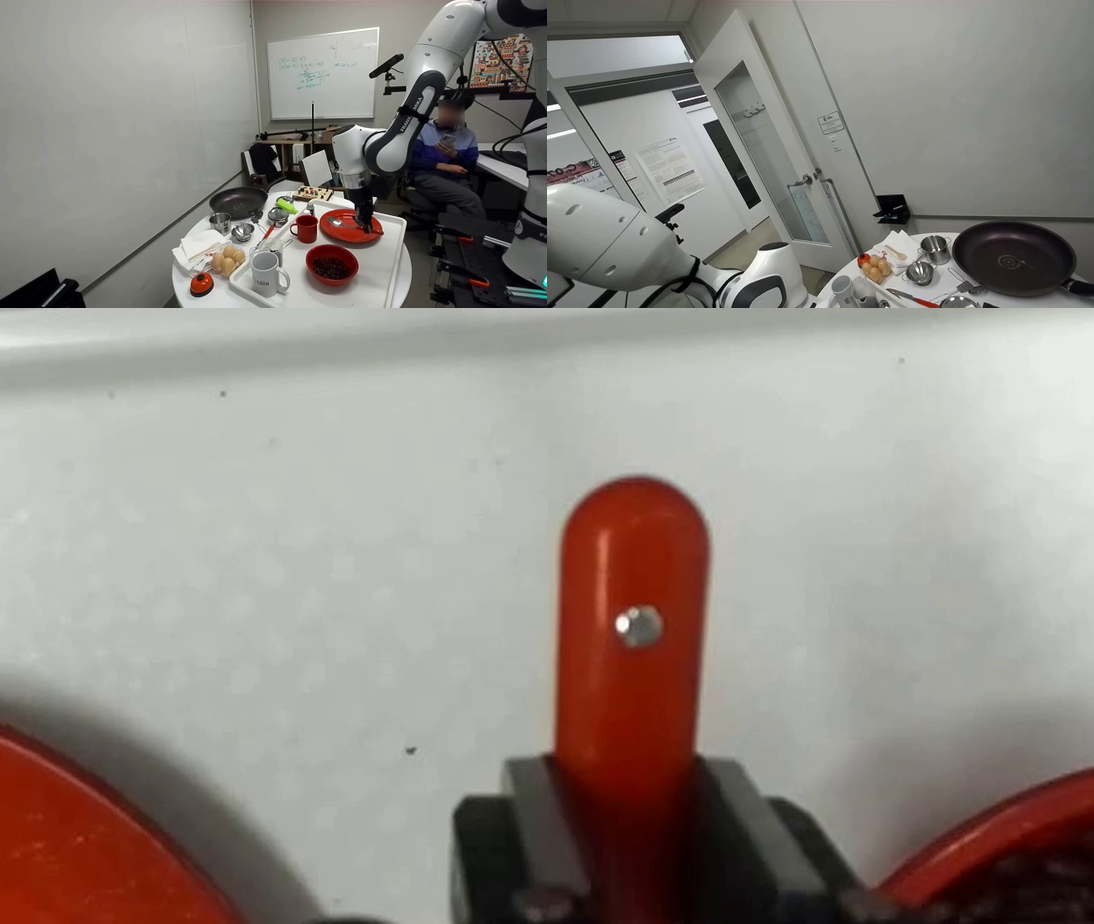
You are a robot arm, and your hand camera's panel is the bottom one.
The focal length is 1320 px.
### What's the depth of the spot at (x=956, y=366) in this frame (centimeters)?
29.9 cm

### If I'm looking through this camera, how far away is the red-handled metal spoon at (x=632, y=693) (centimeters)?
15.4 cm

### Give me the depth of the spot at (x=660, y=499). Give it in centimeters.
15.0 cm

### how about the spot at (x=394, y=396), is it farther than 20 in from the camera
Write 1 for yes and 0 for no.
0

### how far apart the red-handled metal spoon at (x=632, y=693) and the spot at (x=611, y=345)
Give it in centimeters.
15.7 cm

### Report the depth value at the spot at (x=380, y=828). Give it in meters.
0.307 m

